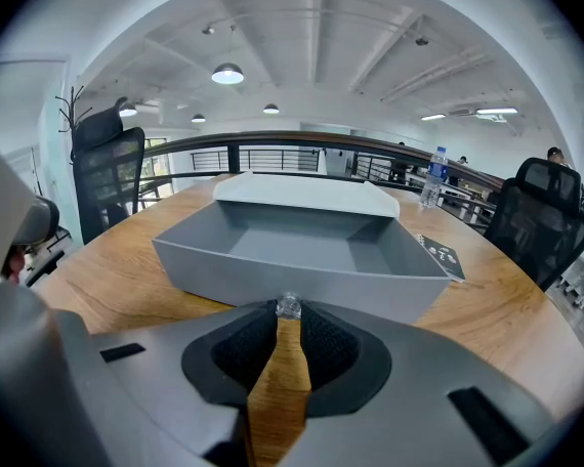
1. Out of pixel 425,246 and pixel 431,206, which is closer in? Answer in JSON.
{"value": "pixel 425,246"}
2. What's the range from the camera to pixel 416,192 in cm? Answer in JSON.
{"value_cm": 80.1}
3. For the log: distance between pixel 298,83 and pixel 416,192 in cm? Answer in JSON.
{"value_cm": 574.7}
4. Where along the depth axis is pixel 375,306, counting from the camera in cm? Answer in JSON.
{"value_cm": 11.3}
